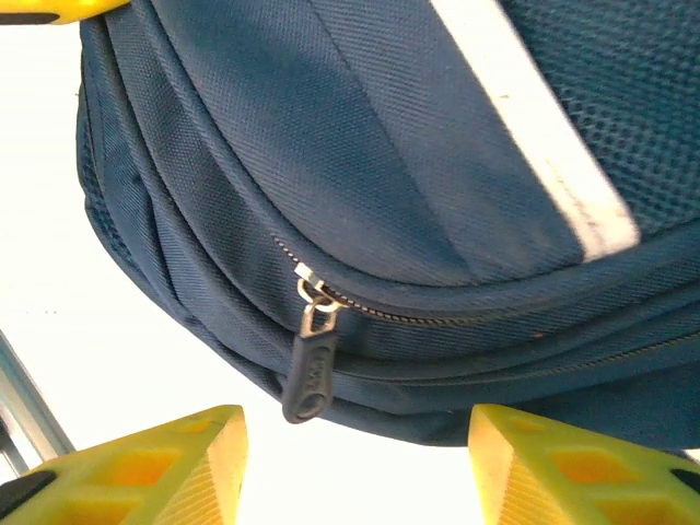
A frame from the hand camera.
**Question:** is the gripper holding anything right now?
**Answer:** no, its yellow jaws are open with nothing held between them.

**Question:** At what distance from the camera does the spot at pixel x=412, y=97 appear (millimetres)? Digits only.
**Answer:** 84

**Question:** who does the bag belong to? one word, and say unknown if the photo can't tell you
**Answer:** unknown

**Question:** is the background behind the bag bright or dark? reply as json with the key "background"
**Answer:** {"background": "bright"}

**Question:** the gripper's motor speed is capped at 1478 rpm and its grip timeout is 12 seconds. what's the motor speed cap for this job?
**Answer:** the motor speed is capped at 1478 rpm.

